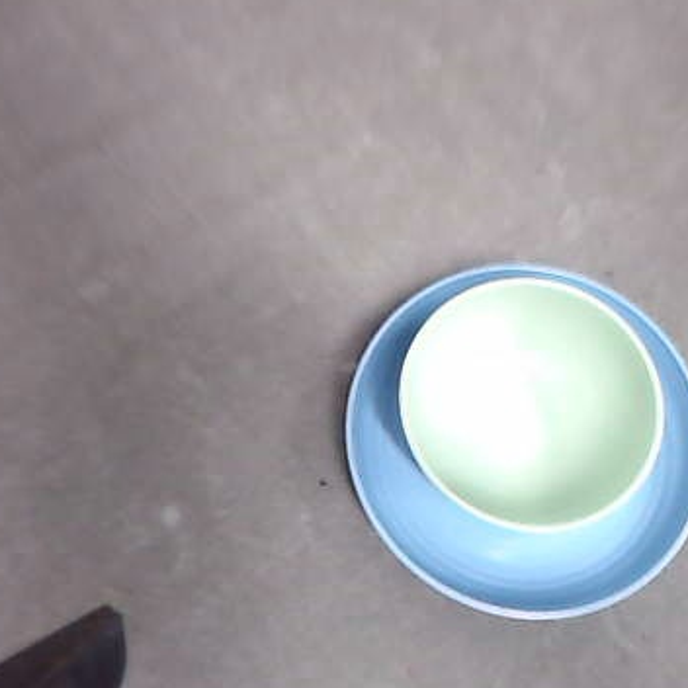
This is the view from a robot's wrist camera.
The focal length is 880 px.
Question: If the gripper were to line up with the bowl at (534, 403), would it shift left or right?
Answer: Right

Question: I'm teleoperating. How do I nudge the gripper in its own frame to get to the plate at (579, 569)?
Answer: Right by 2.5 in, then down by 6.8 in, then forward by 12.2 in

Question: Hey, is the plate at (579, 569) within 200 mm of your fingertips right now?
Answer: No

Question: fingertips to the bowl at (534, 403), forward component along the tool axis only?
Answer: About 14.4 in

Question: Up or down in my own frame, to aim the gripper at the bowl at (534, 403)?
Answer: Down

